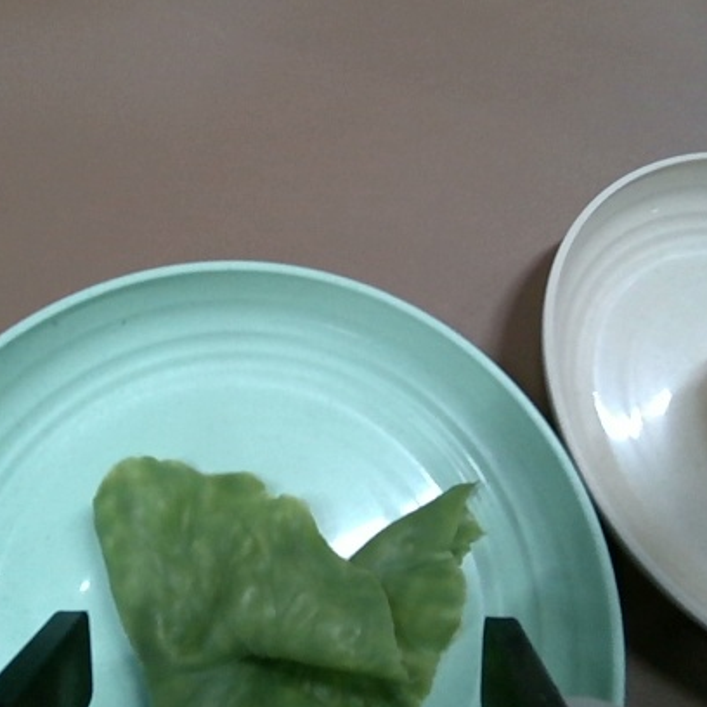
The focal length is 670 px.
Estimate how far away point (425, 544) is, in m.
0.186
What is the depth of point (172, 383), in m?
0.207
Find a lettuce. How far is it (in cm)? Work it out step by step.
Position in the image: (286, 655)
Edge pixels: (123, 626), (441, 654)
Size in the image = sqrt((441 - 123)^2 + (654 - 626)^2) = 319 px
Real size ≈ 8.2 cm
Distance = focal length * real size / size in the image = 670 * 8.2 / 319 = 17.2 cm
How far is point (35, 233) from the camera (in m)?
0.232
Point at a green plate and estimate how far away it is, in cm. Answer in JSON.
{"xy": [298, 378], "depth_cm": 21.5}
